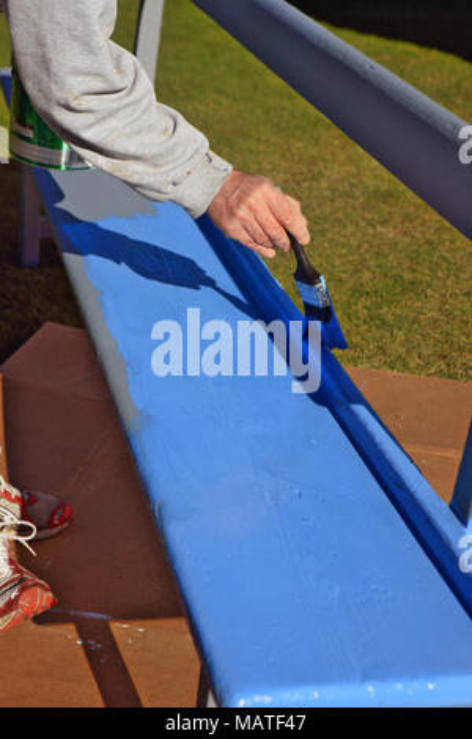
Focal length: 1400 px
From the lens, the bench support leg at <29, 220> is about 3.0 m away.
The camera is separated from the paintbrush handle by 1.9 m.
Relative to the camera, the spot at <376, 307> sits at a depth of 3.1 m.
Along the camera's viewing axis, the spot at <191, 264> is 2.2 m out.
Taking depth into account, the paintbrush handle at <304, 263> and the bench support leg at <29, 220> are 1.2 m apart.
